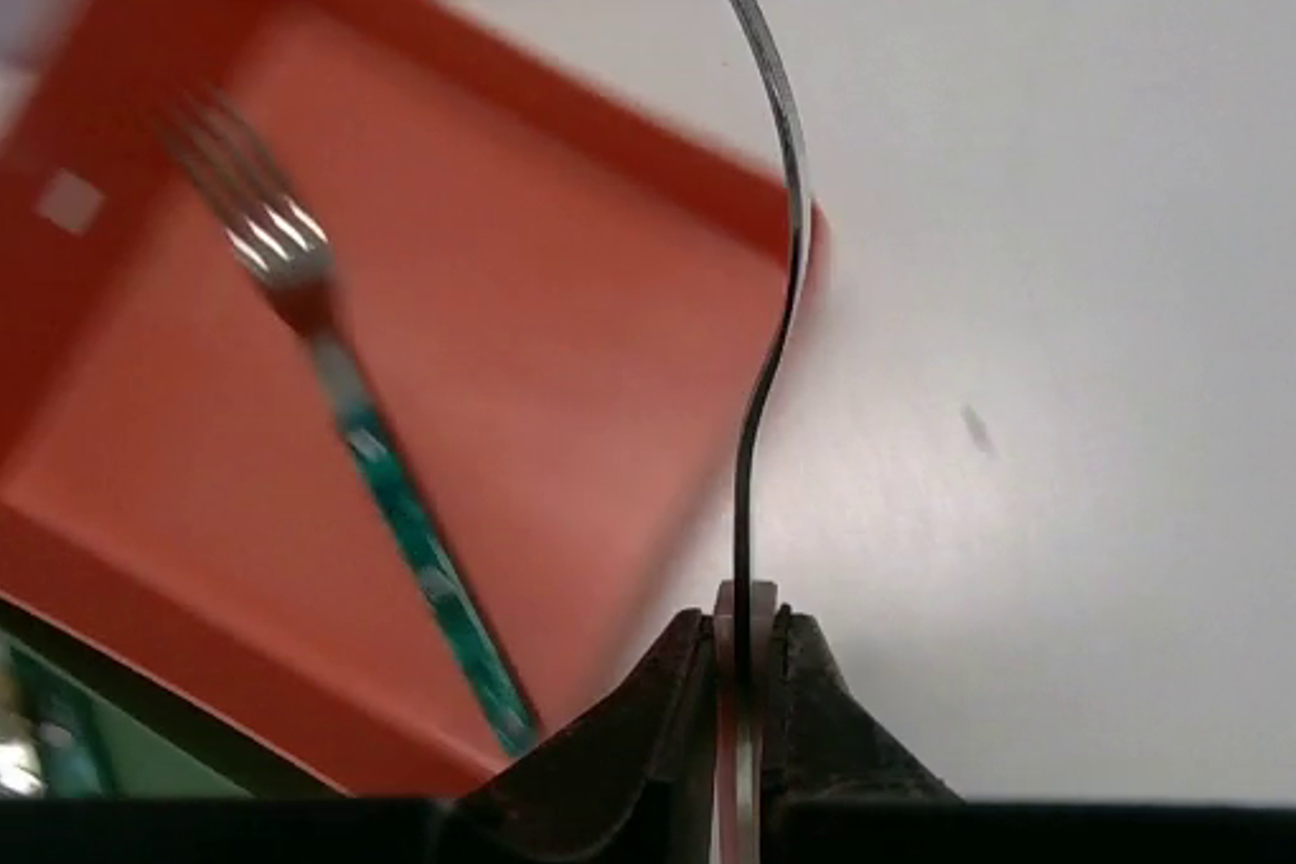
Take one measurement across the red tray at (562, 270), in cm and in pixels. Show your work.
Actual span ~ 19.1 cm
Opposite edges: (160, 679), (503, 44)
Span in the image = sqrt((503 - 160)**2 + (679 - 44)**2) = 722 px
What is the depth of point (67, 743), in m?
0.29
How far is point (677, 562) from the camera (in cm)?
30.3
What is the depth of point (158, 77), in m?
0.28
